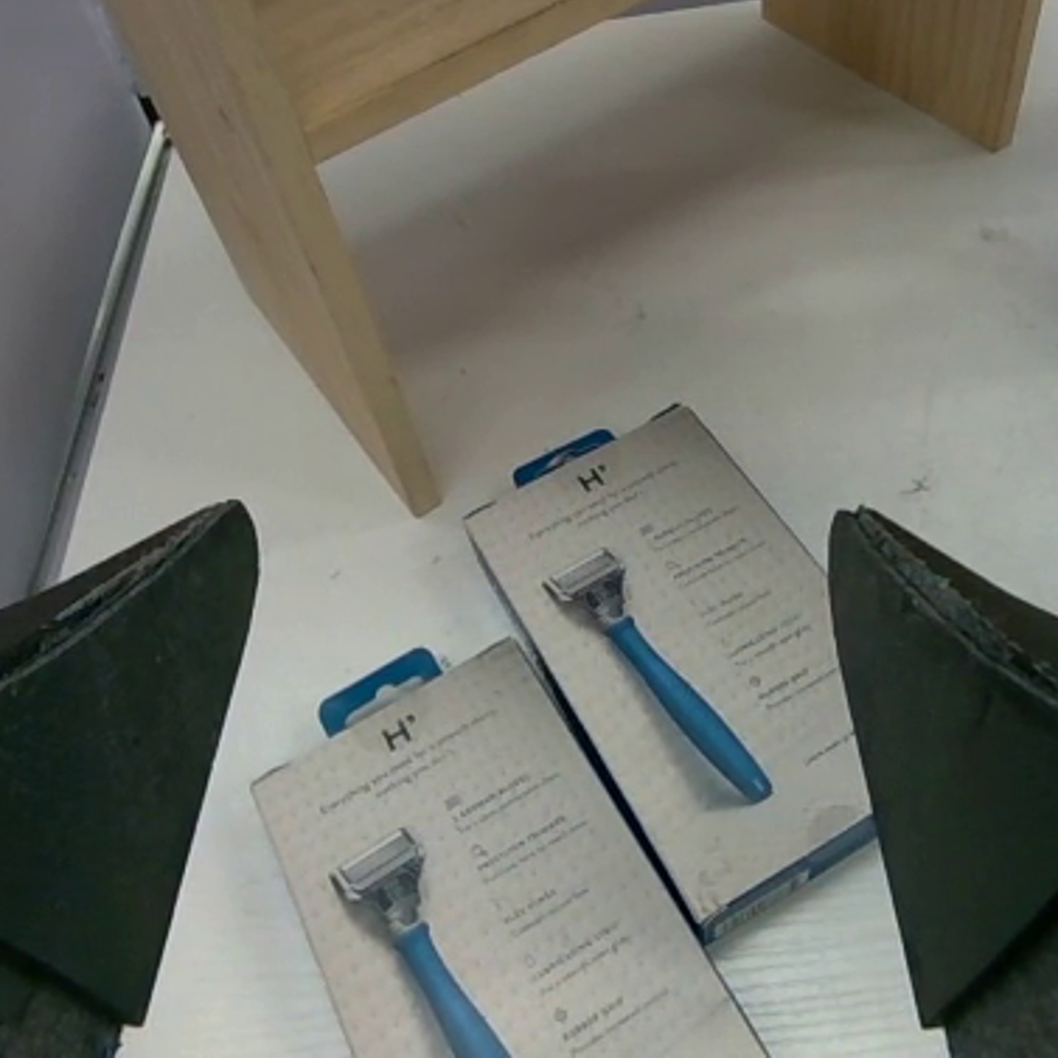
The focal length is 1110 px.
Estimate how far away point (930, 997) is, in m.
0.11
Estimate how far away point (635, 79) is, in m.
0.71
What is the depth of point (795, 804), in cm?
37.8
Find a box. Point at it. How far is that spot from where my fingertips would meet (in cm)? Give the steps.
Where the fingertips would meet: at (546, 524), depth ≈ 14.9 cm
Box: at (722, 587), depth ≈ 43.2 cm
Forward = object depth - fingertip depth = 43.2 - 14.9 = 28.3 cm
Right of the fingertips ≈ 5.9 cm
Down from the fingertips ≈ 5.7 cm
Distance = sqrt(forward^2 + right^2 + down^2) = sqrt(28.3^2 + 5.9^2 + 5.7^2) = 29.5 cm
